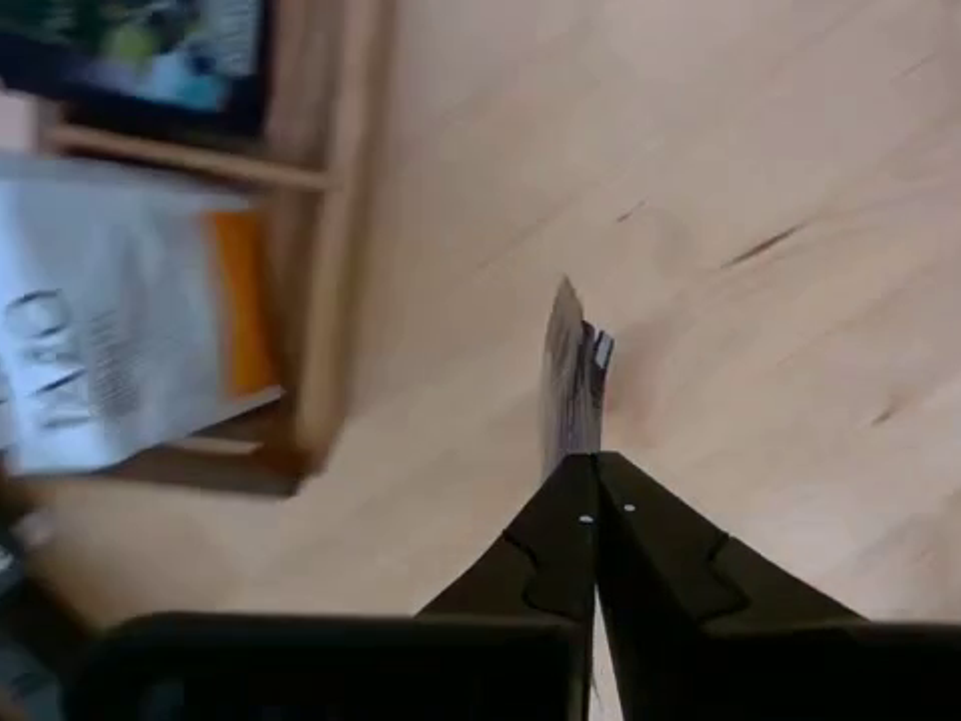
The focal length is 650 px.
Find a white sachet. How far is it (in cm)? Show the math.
Pixel: (75, 301)
Opposite edges: (74, 159), (107, 467)
Size in pixels = √((107 - 74)² + (467 - 159)²) = 310 px
Real size ≈ 7.5 cm
Depth = focal length × real size / size in pixels = 650 × 7.5 / 310 = 15.7 cm
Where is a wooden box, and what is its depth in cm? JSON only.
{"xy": [335, 239], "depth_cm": 17.0}
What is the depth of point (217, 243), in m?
0.186
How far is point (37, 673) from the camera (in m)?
0.223
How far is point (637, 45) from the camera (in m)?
0.209
